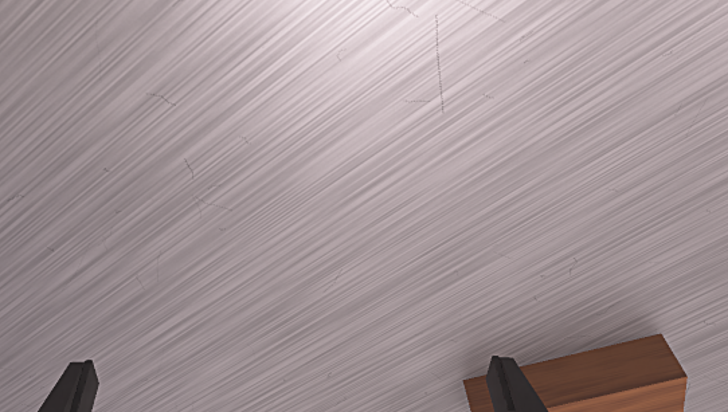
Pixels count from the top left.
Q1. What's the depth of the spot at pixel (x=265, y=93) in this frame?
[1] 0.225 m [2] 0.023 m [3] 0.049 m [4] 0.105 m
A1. 1

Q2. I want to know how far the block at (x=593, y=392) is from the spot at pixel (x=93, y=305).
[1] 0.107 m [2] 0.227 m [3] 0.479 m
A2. 2

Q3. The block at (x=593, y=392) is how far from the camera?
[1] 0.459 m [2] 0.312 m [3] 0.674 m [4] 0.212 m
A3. 2

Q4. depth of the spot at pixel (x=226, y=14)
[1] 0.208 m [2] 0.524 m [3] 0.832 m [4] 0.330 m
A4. 1

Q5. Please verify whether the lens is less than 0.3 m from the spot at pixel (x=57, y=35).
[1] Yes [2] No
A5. 1

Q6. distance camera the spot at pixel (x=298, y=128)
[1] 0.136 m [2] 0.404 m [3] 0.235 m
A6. 3

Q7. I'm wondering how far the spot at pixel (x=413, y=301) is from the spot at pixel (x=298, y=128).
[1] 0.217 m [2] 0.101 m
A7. 2

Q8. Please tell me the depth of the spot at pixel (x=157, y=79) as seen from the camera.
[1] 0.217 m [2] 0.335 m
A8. 1

